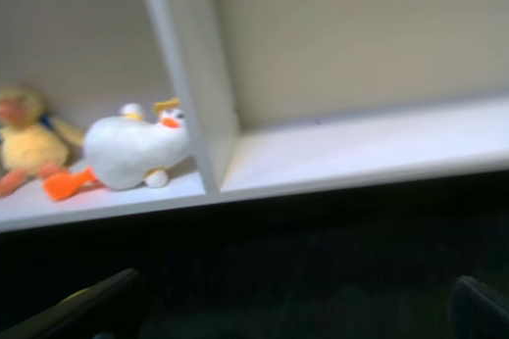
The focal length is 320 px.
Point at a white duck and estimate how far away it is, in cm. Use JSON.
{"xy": [132, 152], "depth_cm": 33.8}
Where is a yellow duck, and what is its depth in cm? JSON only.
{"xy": [25, 142], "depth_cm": 40.6}
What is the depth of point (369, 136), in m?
0.401
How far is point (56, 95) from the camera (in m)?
0.447
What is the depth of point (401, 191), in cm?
37.8
